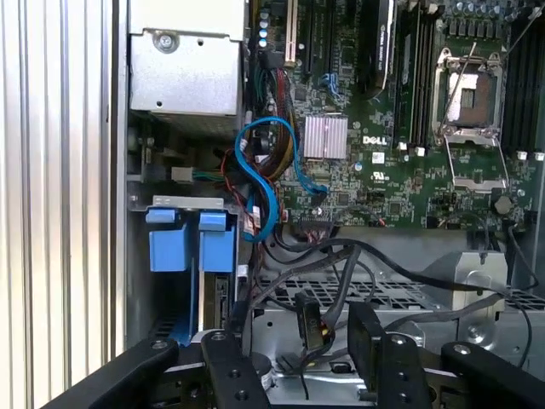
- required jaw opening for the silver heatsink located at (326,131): 0.044 m
